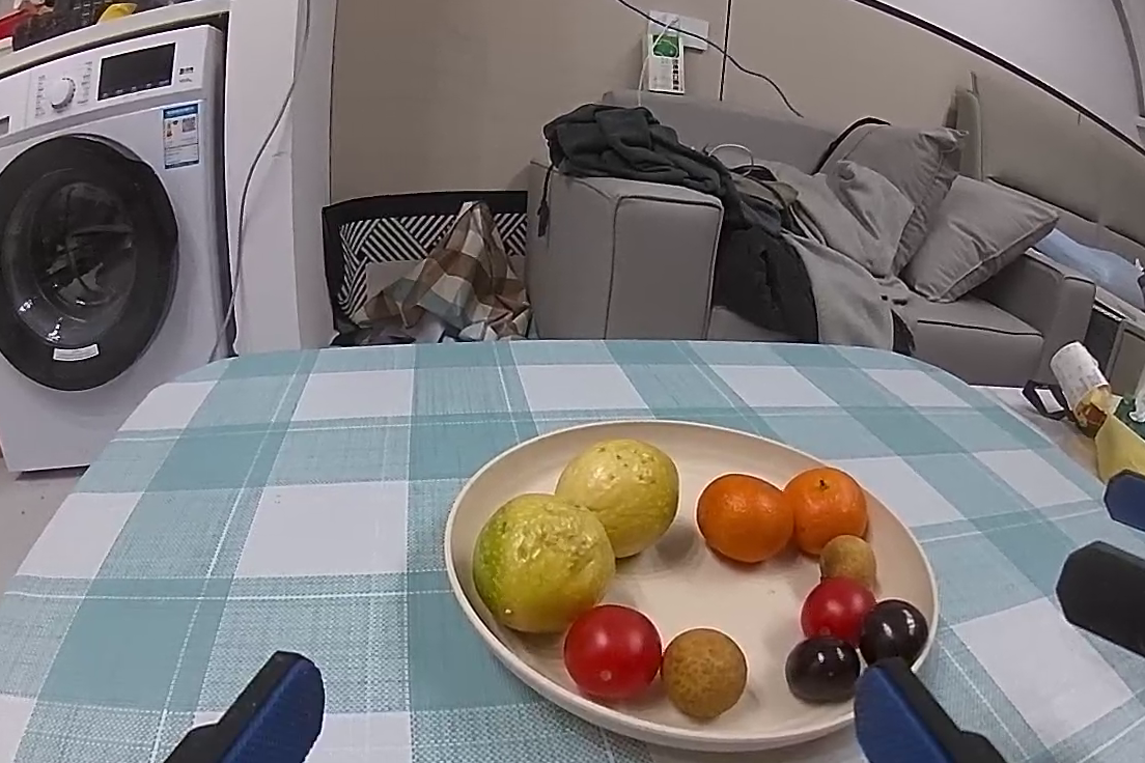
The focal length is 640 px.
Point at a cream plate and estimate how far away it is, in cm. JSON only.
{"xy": [682, 584], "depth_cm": 25.3}
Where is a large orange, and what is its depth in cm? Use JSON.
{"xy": [746, 518], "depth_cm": 25.2}
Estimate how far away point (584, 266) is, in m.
1.05
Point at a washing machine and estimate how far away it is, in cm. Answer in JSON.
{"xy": [88, 181], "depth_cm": 75.1}
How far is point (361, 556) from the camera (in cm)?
25.7
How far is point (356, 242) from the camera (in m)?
1.41
